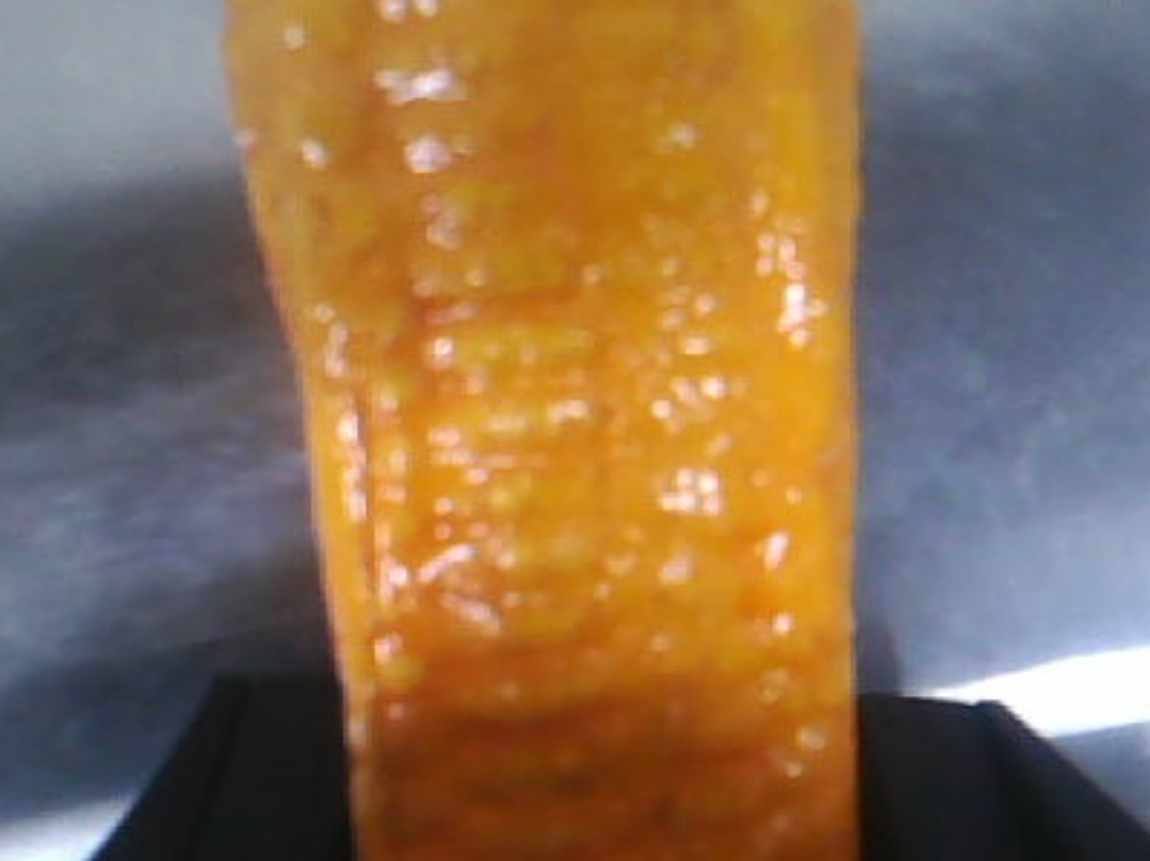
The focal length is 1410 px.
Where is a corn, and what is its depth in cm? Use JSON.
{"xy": [572, 479], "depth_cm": 8.8}
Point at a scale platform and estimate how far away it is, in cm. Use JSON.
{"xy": [1053, 370], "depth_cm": 14.7}
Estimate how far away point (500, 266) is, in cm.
8.7
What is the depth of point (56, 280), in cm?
14.0
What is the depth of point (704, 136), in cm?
8.8
